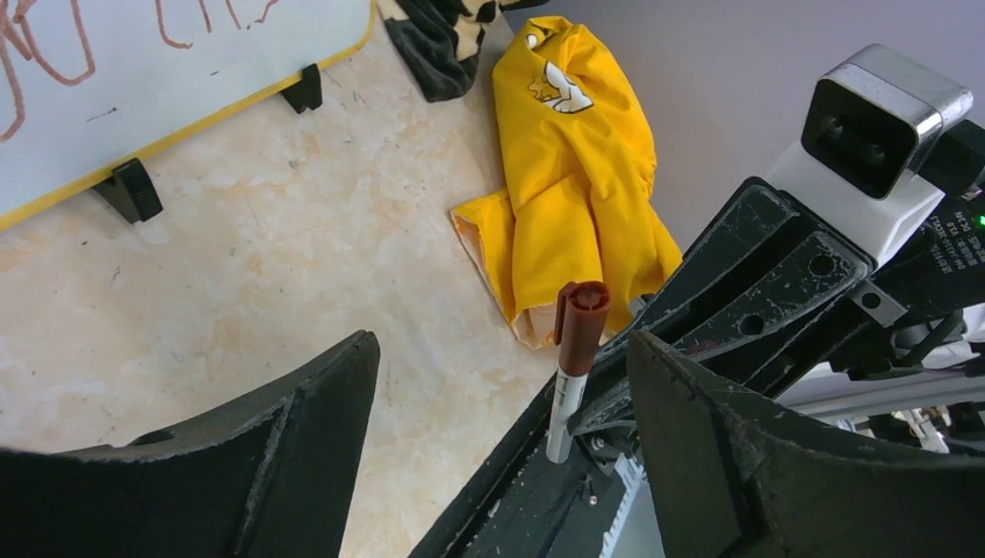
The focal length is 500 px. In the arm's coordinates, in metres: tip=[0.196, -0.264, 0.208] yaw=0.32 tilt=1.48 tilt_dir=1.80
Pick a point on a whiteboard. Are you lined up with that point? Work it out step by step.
Whiteboard: pixel (128, 70)
Going straight down, the gripper lands at: (500, 344)
Offset right in the image ~ -0.122 m
Offset up in the image ~ 0.144 m
Image right, in the arm's axes = (cos(yaw), sin(yaw)) = (cos(0.32), sin(0.32)) = (0.949, 0.315)
Image up, in the arm's axes = (-sin(yaw), cos(yaw)) = (-0.315, 0.949)
Move = offset right * image right + offset up * image up = -0.122 * (0.949, 0.315) + 0.144 * (-0.315, 0.949) = (-0.161, 0.098) m
Target = tip + move = (0.196, -0.264) + (-0.161, 0.098) = (0.035, -0.166) m
Distance to move = sqrt((-0.161)**2 + 0.098**2) = 0.188 m
Lined up (within 0.02 m)? 0.188 >= 0.02, so no
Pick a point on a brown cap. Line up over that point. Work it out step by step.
Brown cap: pixel (583, 297)
Going straight down, the gripper lands at: (500, 344)
Offset right in the image ~ 0.003 m
Offset up in the image ~ 0.004 m
Image right, in the arm's axes = (cos(yaw), sin(yaw)) = (cos(0.32), sin(0.32)) = (0.949, 0.315)
Image up, in the arm's axes = (-sin(yaw), cos(yaw)) = (-0.315, 0.949)
Move = offset right * image right + offset up * image up = 0.003 * (0.949, 0.315) + 0.004 * (-0.315, 0.949) = (0.002, 0.005) m
Target = tip + move = (0.196, -0.264) + (0.002, 0.005) = (0.198, -0.259) m
Distance to move = sqrt(0.002**2 + 0.005**2) = 0.005 m
Already lined up (within 0.02 m)? 0.005 < 0.02, so yes
